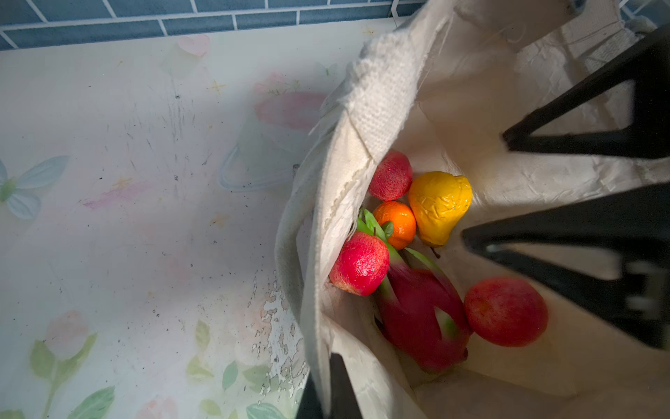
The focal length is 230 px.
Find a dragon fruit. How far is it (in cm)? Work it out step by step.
Position in the image: (424, 325)
Edges: (379, 306), (439, 268)
Span in the image = √((439 − 379)² + (306 − 268)²) = 71 px
True span ≈ 6.5 cm
Distance = focal length × true span ÷ span in the image = 230 × 6.5 ÷ 71 = 21.1 cm
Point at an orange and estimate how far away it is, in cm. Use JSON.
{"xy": [394, 211], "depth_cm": 25.6}
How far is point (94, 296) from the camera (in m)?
0.27
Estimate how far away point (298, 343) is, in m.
0.29
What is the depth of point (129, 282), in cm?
27.8
